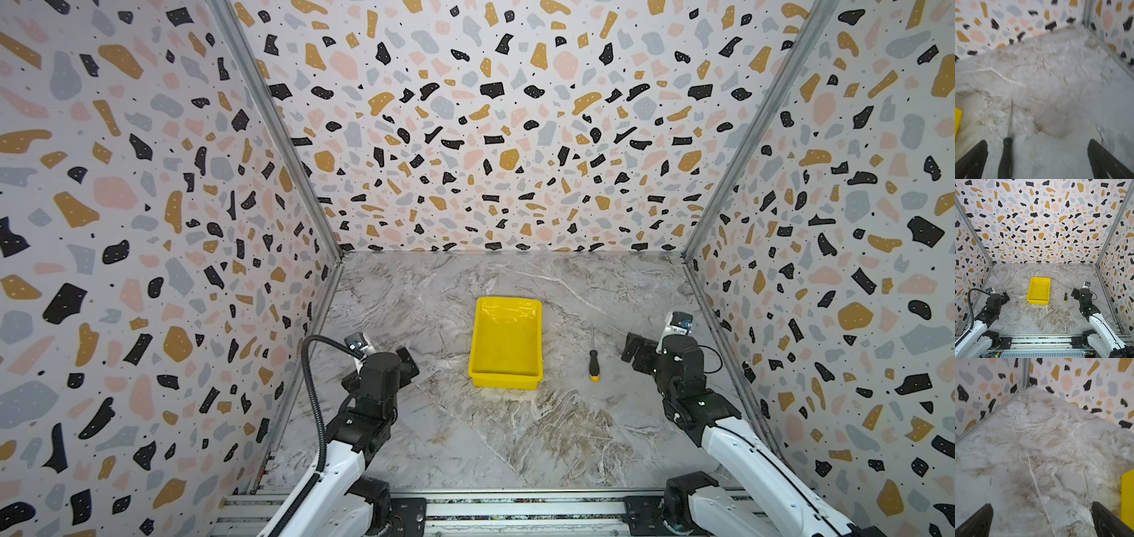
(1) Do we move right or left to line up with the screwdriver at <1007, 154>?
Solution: left
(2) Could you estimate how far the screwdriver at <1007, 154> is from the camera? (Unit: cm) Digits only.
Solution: 21.7
